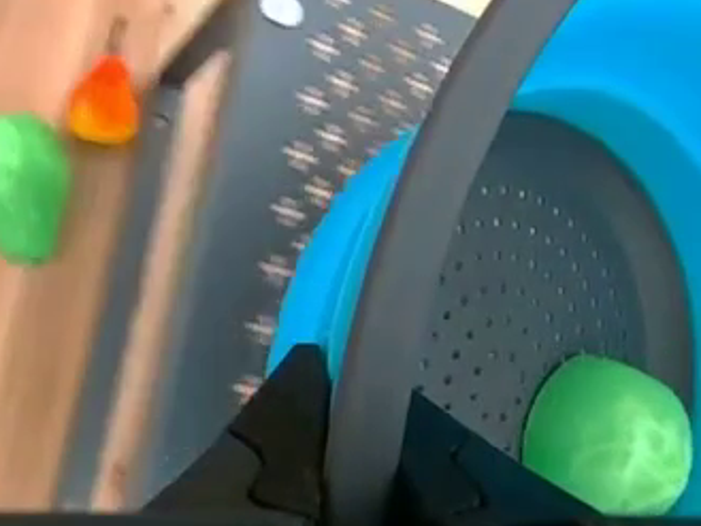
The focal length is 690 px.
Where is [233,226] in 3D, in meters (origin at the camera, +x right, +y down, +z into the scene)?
(-0.031, -0.009, 0.177)

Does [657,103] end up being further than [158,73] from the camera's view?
No

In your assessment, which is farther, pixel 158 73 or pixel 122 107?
pixel 158 73

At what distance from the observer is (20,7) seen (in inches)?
11.07

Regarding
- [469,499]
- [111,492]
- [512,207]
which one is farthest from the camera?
[111,492]

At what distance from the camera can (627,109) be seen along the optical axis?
0.175m

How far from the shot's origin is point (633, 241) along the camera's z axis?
0.195m

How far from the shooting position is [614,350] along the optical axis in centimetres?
19.3

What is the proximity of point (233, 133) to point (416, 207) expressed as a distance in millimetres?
114

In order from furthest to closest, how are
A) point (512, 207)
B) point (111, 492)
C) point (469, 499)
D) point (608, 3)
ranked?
point (111, 492), point (512, 207), point (608, 3), point (469, 499)

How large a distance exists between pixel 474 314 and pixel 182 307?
0.233 ft

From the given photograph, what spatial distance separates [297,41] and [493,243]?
7.7 cm

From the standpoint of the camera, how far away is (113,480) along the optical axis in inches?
11.40

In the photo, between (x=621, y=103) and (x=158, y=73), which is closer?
(x=621, y=103)

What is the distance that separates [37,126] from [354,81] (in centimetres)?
14.4

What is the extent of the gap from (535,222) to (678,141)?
4.3 centimetres

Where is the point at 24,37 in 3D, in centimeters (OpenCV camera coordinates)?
(-14.0, -9.7, 28.2)

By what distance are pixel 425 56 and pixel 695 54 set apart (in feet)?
0.240

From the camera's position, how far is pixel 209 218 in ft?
0.573

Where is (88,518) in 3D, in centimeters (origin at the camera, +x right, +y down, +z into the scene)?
(-1.4, 1.3, 3.5)

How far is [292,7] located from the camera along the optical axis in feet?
0.620

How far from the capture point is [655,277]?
0.653ft

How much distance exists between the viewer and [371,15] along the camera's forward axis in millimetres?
201
